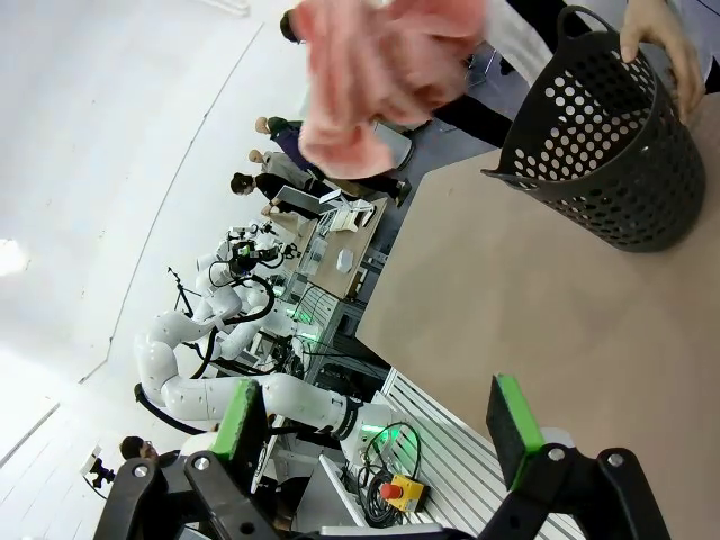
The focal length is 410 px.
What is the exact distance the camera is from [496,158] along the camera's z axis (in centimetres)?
92.5

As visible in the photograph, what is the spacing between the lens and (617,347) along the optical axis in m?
0.44

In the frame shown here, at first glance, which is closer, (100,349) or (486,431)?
(486,431)

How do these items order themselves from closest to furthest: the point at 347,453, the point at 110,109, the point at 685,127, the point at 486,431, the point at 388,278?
1. the point at 685,127
2. the point at 486,431
3. the point at 347,453
4. the point at 388,278
5. the point at 110,109

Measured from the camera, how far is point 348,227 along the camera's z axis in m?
2.61

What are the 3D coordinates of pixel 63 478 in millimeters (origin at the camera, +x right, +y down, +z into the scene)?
(-2120, 1435, 2054)

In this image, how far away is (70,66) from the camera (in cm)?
287.6

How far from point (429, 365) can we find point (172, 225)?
3.45m

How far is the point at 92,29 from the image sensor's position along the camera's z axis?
9.433 feet

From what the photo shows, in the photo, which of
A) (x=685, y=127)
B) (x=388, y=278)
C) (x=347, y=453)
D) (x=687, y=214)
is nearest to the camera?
(x=685, y=127)

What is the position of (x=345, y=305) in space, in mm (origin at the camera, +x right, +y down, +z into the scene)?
(-89, 158, 2219)

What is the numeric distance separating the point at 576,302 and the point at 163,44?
4237 millimetres

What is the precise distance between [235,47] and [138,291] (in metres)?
2.62

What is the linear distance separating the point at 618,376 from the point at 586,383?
50 mm

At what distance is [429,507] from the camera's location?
0.82 m

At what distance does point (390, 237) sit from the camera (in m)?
2.41

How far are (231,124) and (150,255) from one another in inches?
59.28

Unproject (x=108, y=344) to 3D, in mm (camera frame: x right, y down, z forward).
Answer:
(-2560, 688, 3503)

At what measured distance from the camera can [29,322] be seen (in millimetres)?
3150

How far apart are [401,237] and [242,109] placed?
122.45 inches

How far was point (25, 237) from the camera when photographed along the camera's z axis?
9.879 ft
